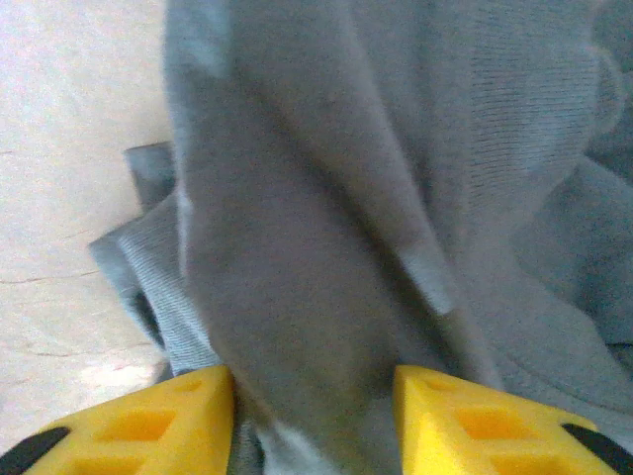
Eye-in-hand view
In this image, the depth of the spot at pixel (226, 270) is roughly 0.088 metres.
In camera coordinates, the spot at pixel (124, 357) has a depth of 0.119 metres.
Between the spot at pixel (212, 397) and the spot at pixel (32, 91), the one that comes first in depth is the spot at pixel (212, 397).
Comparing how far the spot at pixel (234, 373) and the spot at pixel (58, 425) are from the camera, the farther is the spot at pixel (234, 373).
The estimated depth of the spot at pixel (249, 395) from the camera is 0.089 metres.
